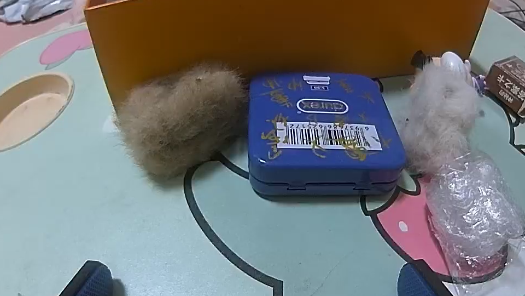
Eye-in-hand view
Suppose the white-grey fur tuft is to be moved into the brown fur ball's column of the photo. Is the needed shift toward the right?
no
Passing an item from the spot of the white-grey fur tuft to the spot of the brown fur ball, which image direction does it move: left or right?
left
